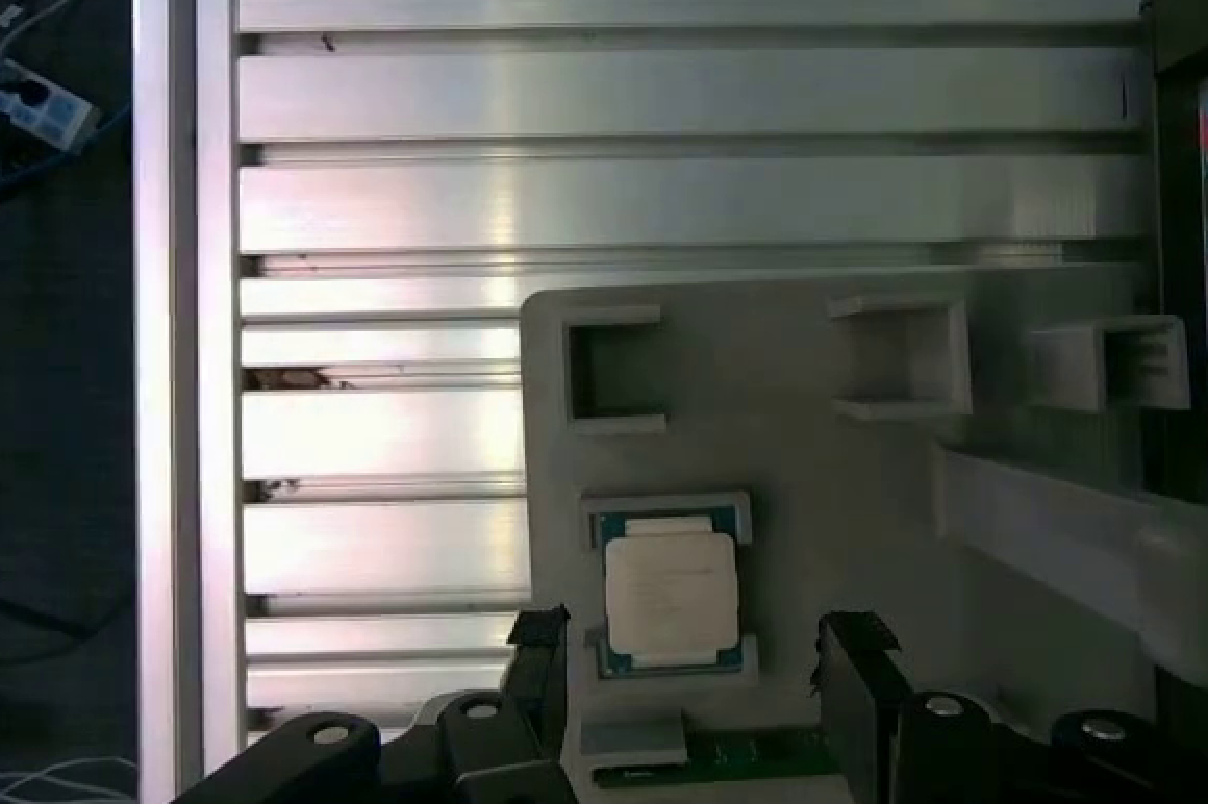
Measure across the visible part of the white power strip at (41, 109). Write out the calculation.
Physical size: about 7.2 cm
Edge pixels: (29, 131), (56, 84)
Apparent size = sqrt((56 - 29)^2 + (131 - 84)^2) = 54 px
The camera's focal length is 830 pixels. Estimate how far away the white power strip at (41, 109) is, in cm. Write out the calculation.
Distance = focal length * physical size / apparent size = 830 * 7.2 / 54 = 110.7 cm
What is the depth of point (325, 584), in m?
0.288
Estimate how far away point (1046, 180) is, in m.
0.298
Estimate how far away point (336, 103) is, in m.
0.292
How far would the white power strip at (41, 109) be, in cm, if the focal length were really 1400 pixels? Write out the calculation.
Distance = focal length * physical size / apparent size = 1400 * 7.2 / 54 = 186.7 cm
